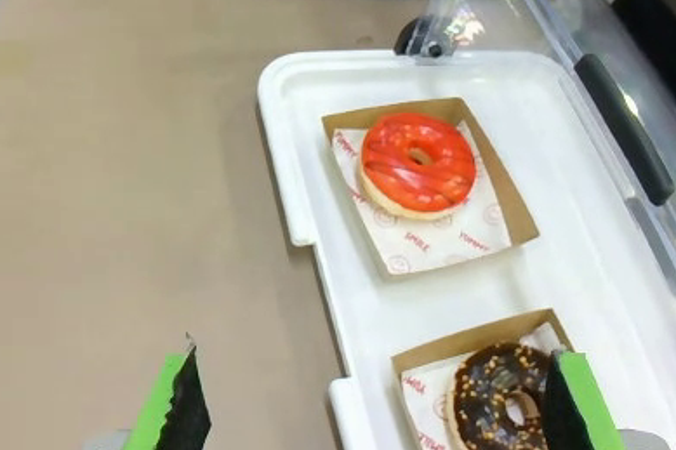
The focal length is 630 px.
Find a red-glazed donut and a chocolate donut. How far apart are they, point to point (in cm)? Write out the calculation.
Red-glazed donut: pixel (416, 157), depth ≈ 47.8 cm
Chocolate donut: pixel (501, 374), depth ≈ 39.0 cm
Gap in the image plane ≈ 15.3 cm
Depth gap = 47.8 − 39.0 = 8.8 cm
Straight-line distance = √(gap in the image plane² + depth gap²) = √(15.3² + 8.8²) = 17.7 cm
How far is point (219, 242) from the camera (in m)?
0.440
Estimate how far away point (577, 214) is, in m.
0.515
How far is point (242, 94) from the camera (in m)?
0.521
